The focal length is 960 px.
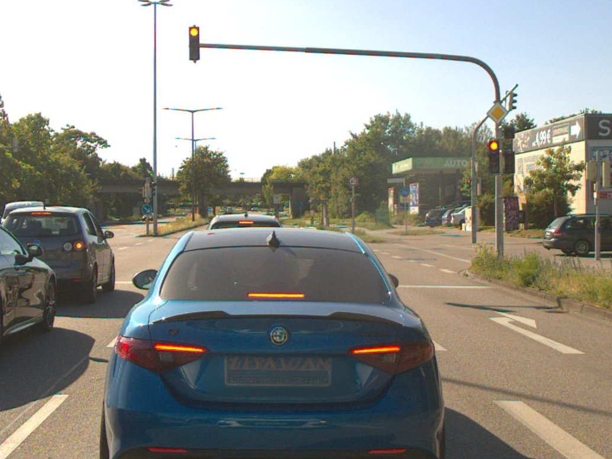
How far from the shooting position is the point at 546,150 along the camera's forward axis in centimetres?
5430

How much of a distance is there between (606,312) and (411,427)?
1143 centimetres

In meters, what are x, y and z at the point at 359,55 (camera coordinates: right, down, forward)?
(1.38, -4.28, 24.71)

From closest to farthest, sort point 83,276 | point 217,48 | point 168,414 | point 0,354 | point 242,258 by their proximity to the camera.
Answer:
point 168,414 → point 242,258 → point 0,354 → point 83,276 → point 217,48

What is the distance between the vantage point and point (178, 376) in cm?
457

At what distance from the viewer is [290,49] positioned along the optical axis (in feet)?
80.9

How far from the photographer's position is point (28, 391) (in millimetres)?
8155

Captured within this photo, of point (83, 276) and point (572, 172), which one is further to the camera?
point (572, 172)

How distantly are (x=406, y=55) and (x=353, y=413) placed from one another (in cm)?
2110

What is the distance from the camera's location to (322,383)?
4595 mm

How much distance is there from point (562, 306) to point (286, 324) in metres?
13.3

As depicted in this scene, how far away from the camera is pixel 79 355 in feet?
33.5

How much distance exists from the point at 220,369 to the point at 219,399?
5.2 inches

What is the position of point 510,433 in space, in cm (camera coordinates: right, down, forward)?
(147, 139, 693)

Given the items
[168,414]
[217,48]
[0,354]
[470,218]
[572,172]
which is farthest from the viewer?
[470,218]

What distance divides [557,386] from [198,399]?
5245 mm

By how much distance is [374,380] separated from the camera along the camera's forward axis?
4.61m

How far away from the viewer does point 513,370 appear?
984 centimetres

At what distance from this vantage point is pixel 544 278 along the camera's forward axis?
1918cm

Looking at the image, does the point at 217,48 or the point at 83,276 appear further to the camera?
the point at 217,48

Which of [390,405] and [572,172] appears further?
[572,172]

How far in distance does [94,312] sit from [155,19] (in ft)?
160

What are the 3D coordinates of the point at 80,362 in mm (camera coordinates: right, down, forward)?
(-2289, 1286, 9687)
